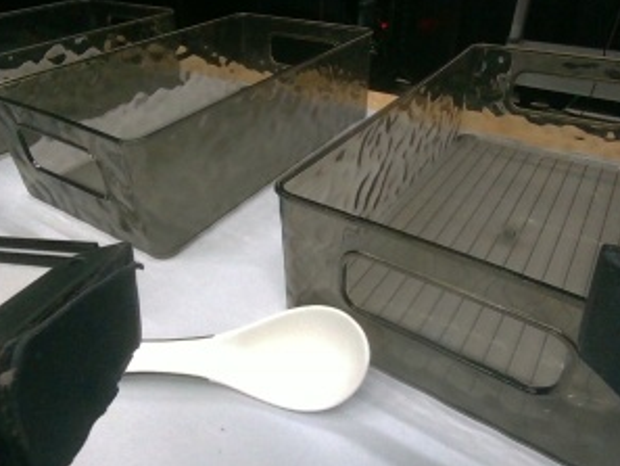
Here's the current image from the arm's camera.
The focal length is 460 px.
[request] Please tell me the depth of the white spoon at (274, 356) as seen from the camera.
[reply] ~191 mm
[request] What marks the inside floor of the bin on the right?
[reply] Thin parallel lines
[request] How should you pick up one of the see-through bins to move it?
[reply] Grip it by a cut-out handle
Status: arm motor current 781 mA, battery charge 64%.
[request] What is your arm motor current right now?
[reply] 781 mA
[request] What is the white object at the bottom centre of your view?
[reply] A spoon
